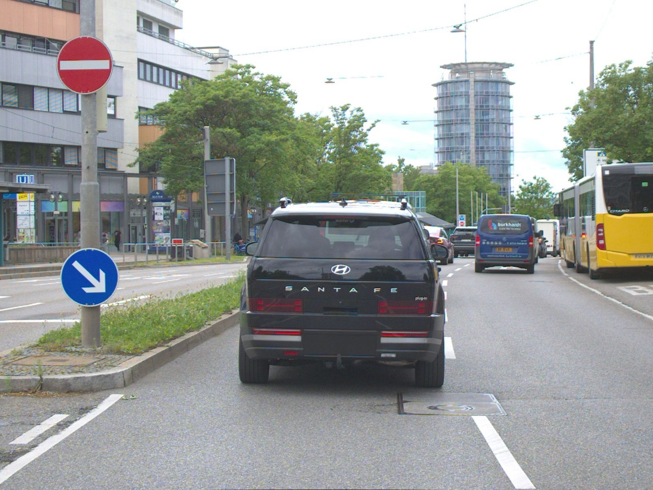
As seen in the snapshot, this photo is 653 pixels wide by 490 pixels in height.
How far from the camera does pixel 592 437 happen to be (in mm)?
10235

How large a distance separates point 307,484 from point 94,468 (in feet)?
4.63

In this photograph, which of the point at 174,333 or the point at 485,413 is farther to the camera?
the point at 174,333

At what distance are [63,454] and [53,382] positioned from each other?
2943 millimetres

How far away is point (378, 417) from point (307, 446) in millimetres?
1803

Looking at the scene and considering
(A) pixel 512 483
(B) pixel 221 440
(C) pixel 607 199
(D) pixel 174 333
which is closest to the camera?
(A) pixel 512 483

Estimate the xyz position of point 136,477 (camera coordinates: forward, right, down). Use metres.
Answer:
(8.44, -1.15, 1.39)

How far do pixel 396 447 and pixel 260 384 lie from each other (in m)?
2.70

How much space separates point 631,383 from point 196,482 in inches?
263

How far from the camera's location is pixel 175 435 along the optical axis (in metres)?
10.1

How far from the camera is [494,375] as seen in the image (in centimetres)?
1451

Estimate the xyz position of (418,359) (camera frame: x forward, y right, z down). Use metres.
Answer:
(11.66, 0.77, 0.94)

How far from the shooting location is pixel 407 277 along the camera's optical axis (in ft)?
38.3

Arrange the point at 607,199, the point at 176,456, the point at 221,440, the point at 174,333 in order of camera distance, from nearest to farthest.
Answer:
the point at 176,456 → the point at 221,440 → the point at 174,333 → the point at 607,199

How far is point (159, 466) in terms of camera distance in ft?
29.0

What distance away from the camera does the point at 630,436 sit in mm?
10303

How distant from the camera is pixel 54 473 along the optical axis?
856cm

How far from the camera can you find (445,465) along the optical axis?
8.96 m

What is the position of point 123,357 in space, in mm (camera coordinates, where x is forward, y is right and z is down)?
(14009, -2032, 1119)

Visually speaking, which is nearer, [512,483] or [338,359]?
[512,483]

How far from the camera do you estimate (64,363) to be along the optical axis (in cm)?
1332

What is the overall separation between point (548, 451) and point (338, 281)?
2.70 metres
